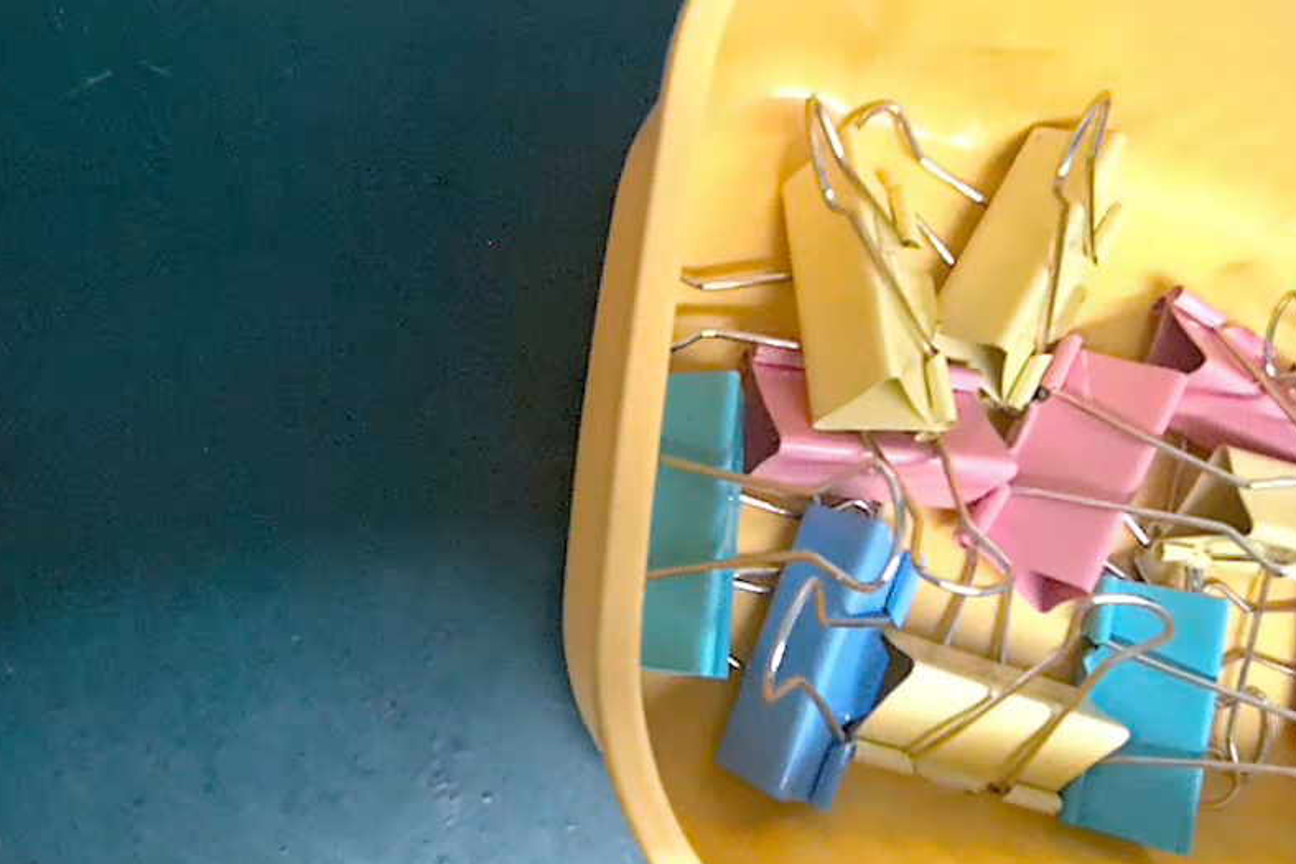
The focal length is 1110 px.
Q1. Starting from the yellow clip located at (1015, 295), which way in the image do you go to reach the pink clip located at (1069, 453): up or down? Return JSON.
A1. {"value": "down"}

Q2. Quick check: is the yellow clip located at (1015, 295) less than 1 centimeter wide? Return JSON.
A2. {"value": false}

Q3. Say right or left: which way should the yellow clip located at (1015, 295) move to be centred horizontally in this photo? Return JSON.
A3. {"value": "left"}

